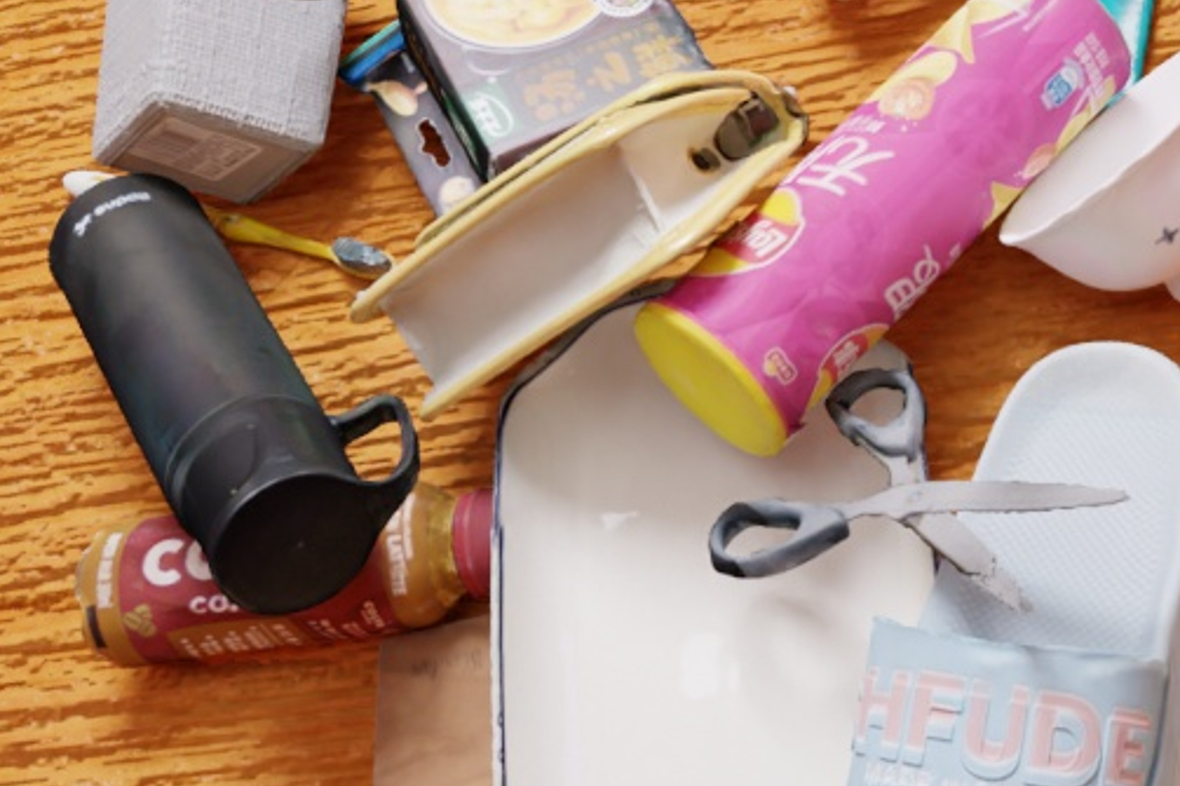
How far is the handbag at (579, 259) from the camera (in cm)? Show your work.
Edge pixels: (404, 341), (794, 94)
Actual size across the view ≈ 18.1 cm
Size in the image = √((794 - 404)² + (341 - 94)²) = 462 px
Focal length ≈ 2150 px
Distance from the camera = focal length × actual size / size in the image = 2150 × 18.1 / 462 = 84.2 cm
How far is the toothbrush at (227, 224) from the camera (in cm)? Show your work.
Edge pixels: (64, 175), (389, 266)
Actual size across the view ≈ 15.0 cm
Size in the image = √((389 - 64)² + (266 - 175)²) = 337 px
Distance from the camera = focal length × actual size / size in the image = 2150 × 15.0 / 337 = 95.7 cm
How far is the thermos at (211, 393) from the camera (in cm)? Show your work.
Edge pixels: (77, 173), (333, 597)
Actual size across the view ≈ 19.5 cm
Size in the image = √((333 - 77)² + (597 - 173)²) = 495 px
Distance from the camera = focal length × actual size / size in the image = 2150 × 19.5 / 495 = 84.7 cm
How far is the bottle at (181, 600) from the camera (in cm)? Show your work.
Edge pixels: (77, 597), (492, 557)
Actual size across the view ≈ 16.1 cm
Size in the image = √((492 - 77)² + (597 - 557)²) = 417 px
Distance from the camera = focal length × actual size / size in the image = 2150 × 16.1 / 417 = 83.0 cm
